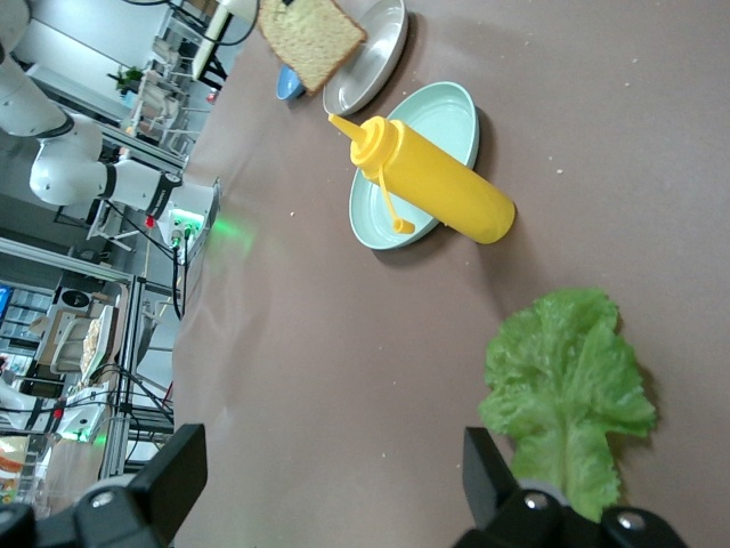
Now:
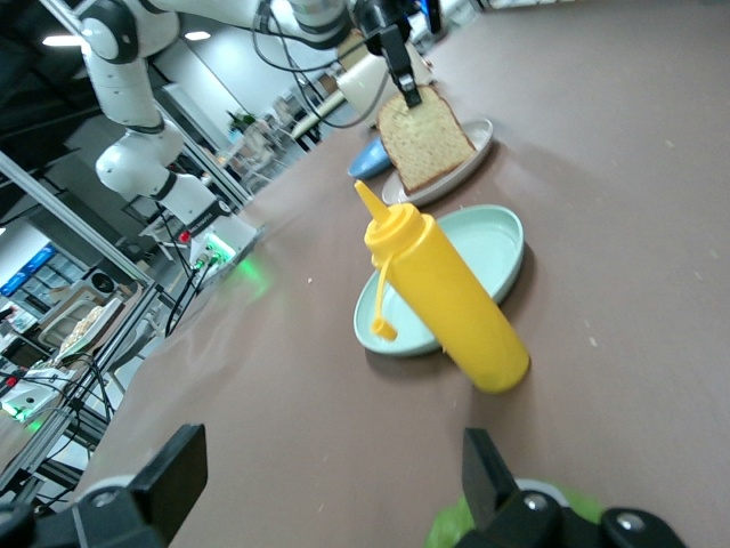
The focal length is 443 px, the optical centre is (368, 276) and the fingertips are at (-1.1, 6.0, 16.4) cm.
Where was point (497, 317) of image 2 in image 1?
[479, 181]
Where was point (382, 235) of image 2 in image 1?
[368, 152]
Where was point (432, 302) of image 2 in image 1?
[426, 190]
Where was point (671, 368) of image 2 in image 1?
[623, 168]
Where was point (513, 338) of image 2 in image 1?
[496, 192]
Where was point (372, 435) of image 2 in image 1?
[410, 314]
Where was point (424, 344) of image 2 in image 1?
[425, 226]
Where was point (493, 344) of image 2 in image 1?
[483, 204]
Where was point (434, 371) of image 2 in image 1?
[440, 245]
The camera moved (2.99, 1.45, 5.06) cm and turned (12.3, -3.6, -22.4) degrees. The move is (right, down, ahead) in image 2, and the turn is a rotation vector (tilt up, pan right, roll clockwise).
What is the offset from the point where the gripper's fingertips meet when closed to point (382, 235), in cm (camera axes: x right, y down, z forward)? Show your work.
Same point in image 1: (368, 152)
Lens distortion: small
With the camera's turn undone = (368, 152) rotated by (-12.3, 3.6, 22.4) degrees = (423, 262)
Parallax in x = 423 - 382 = 41 px
Pixels from centre = 423 - 368 = 55 px
Depth = (focal length · move right - pixels from centre · move ahead) / parallax = (443 · 2.99 - 55 · 5.06) / 41 = (1324.57 - 278.3) / 41 = 1046.27 / 41 = 25.5 cm
Right of the camera = (x - centre x) · depth / focal length = (382 - 368) · 25.5 / 443 = 0.8 cm
Down from the camera = (y - centre y) · depth / focal length = (235 - 276) · 25.5 / 443 = -2.4 cm
From the fingertips = (right, down, depth) - fingertips = (0.8, -2.4, 25.5) - (-1.1, 6.0, 16.4) = (1.9, -8.4, 9.1) cm
Would closing now pinch that exact spot? no
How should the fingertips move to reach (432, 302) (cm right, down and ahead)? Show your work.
Same point in image 1: (426, 190)
Lens distortion: small
With the camera's turn undone = (426, 190) rotated by (-12.3, 3.6, 22.4) degrees = (463, 317)
Parallax in x = 463 - 432 = 31 px
Pixels from centre = 463 - 368 = 95 px
Depth = (focal length · move right - pixels from centre · move ahead) / parallax = (443 · 2.99 - 95 · 5.06) / 31 = (1324.57 - 480.7) / 31 = 843.87 / 31 = 27.2 cm
Right of the camera = (x - centre x) · depth / focal length = (432 - 368) · 27.2 / 443 = 3.9 cm
Down from the camera = (y - centre y) · depth / focal length = (302 - 276) · 27.2 / 443 = 1.6 cm
From the fingertips = (right, down, depth) - fingertips = (3.9, 1.6, 27.2) - (-1.1, 6.0, 16.4) = (5.0, -4.4, 10.8) cm
Would closing now pinch that exact spot? no
